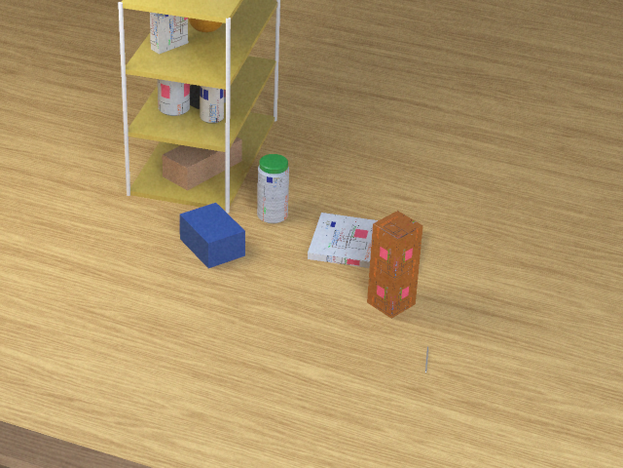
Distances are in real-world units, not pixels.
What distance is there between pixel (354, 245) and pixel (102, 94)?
~3 feet.
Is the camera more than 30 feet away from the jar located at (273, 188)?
No.
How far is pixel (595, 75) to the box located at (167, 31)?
~4 feet.
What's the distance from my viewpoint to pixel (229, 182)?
~11 feet.
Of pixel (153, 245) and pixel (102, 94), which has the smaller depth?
Pixel (153, 245).
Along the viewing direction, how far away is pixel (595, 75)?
~13 feet.
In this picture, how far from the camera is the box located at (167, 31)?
~10 feet.
